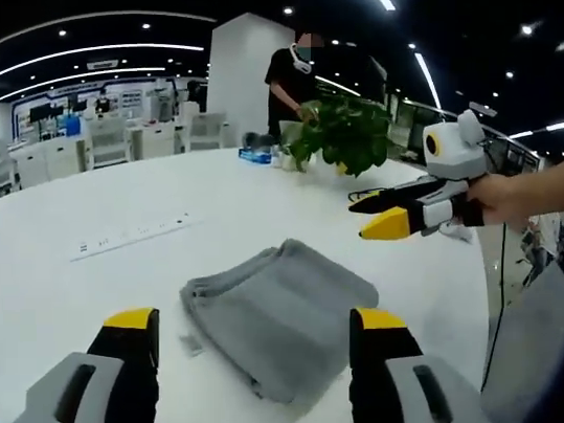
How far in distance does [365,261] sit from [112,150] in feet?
8.441

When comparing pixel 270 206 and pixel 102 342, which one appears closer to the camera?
pixel 102 342

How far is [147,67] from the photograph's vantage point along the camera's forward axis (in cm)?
423.3

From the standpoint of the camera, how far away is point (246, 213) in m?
0.482

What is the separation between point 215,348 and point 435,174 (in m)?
0.329

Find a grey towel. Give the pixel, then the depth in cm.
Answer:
(282, 317), 20.9 cm

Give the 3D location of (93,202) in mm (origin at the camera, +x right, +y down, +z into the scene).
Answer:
(-484, -23, 421)

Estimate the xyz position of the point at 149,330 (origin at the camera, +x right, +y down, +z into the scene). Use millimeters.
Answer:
(-56, 52, 73)

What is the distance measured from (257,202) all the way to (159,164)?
1.599ft

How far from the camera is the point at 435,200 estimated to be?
17.6cm

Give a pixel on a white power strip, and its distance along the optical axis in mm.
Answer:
(130,237), 334 mm

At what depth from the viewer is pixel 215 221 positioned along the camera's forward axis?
432mm

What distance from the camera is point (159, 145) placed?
2.225 metres

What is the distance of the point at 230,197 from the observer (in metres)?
0.550

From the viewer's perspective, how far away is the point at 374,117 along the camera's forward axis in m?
0.632

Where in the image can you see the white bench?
[72, 291]

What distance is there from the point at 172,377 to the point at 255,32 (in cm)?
378.8

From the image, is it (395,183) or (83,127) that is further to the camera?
(83,127)

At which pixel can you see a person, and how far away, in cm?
[290, 82], 144.6 cm

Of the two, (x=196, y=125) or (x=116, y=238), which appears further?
(x=196, y=125)

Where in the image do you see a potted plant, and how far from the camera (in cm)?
[344,134], 62.8 cm

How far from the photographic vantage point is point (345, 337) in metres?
0.189
